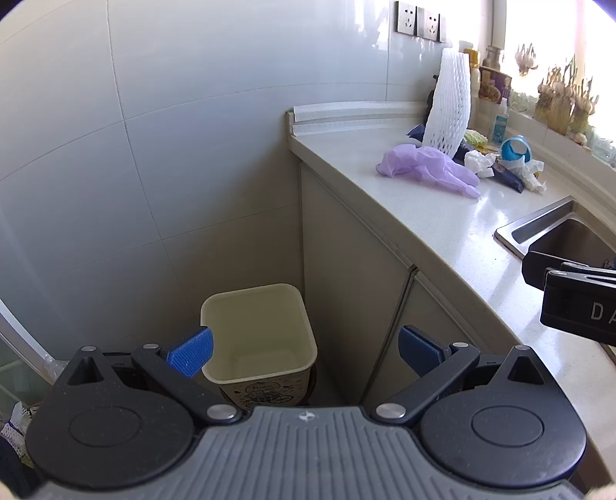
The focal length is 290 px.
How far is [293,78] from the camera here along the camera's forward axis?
14.14 inches

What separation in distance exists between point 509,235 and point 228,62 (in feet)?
1.34

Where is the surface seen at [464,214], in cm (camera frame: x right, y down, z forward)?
(18.0, -4.6, 27.7)

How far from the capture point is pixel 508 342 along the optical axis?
0.17 metres

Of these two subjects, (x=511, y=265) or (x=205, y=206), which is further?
(x=205, y=206)

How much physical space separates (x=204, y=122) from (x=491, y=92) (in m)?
0.60

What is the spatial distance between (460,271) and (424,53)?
46.3 centimetres

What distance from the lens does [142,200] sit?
0.37m

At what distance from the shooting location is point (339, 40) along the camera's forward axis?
341 millimetres

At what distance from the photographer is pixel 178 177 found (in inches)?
14.91

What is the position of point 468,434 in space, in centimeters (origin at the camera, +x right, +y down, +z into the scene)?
(3.6, 3.9, 4.4)

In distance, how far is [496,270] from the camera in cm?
21.3

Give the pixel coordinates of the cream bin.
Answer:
(258,332)

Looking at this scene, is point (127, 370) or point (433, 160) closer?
point (127, 370)

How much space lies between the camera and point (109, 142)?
29.3 centimetres

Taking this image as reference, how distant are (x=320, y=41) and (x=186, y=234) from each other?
38.3 cm

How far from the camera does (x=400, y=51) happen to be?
0.39 m

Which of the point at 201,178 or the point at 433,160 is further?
the point at 201,178
